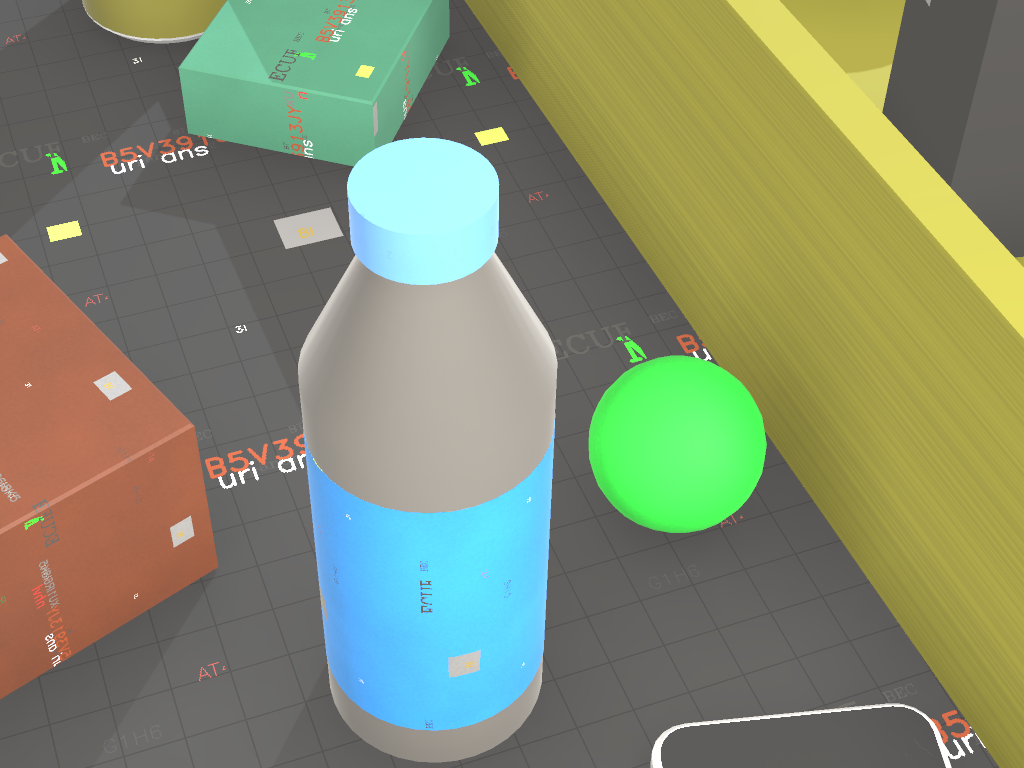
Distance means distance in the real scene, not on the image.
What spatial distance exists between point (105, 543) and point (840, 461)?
0.20 m

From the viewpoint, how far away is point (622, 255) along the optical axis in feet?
1.90

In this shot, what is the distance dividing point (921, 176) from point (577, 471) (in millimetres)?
143

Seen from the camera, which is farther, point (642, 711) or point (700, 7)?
point (700, 7)

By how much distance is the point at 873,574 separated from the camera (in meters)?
0.48

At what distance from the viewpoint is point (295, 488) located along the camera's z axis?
0.51 m

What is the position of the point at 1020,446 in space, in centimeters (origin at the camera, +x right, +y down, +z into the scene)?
(11.5, 1.4, 39.6)

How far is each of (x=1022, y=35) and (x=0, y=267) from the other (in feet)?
0.98

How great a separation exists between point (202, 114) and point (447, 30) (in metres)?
0.10

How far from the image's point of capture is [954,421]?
42.0 centimetres

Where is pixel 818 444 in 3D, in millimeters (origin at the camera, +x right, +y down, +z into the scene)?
(87, 17, 494)

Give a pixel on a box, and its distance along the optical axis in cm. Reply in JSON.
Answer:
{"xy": [312, 73], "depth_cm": 59.7}

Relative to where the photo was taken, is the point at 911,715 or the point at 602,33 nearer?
the point at 911,715

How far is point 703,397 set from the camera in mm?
468

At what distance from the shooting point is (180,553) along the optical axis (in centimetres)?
47.1

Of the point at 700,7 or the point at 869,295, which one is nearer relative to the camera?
the point at 869,295

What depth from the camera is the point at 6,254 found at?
0.49m

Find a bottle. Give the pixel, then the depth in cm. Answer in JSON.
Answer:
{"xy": [430, 462], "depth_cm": 36.2}

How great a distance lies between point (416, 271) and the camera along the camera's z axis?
34.1cm
